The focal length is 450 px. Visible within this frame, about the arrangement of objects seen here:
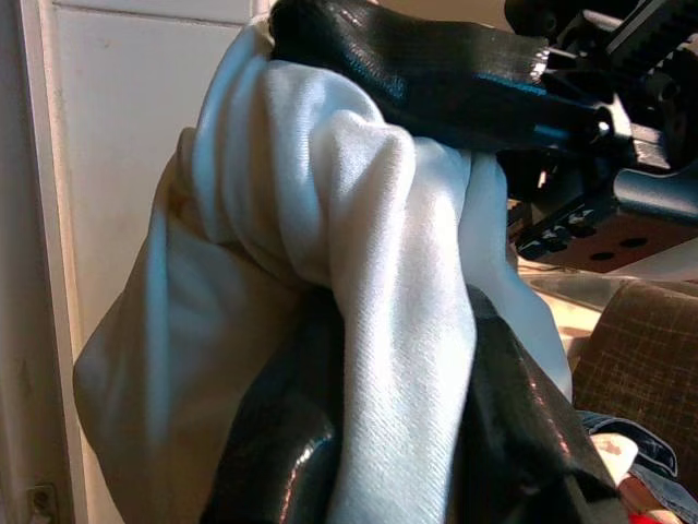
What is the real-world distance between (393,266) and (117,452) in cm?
9.2

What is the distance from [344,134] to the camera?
0.246 feet

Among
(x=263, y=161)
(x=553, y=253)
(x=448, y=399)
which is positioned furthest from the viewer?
(x=553, y=253)

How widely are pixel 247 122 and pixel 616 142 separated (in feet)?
0.243

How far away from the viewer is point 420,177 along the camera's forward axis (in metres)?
0.079

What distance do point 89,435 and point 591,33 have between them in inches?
6.39

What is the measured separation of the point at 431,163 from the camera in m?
0.085

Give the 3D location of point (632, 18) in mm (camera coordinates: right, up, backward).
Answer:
(62, 54, -98)

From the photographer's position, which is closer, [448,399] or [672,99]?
[448,399]

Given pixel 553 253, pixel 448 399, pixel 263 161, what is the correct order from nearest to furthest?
pixel 448 399
pixel 263 161
pixel 553 253

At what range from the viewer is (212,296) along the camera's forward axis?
102 mm

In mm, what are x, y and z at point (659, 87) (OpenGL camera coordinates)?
(66, 38, -95)

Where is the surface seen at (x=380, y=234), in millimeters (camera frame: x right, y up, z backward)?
(4, 4, -66)

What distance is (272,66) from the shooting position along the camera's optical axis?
0.086 meters

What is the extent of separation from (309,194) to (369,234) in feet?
0.049

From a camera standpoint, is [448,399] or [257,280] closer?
[448,399]

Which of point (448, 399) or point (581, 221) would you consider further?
point (581, 221)

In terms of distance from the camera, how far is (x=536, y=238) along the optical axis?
11.1 cm

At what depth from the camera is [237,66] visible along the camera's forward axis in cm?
8.8

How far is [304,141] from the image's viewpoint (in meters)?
0.077

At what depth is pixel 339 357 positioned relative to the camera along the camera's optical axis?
63 millimetres

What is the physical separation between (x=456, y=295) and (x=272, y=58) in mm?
60
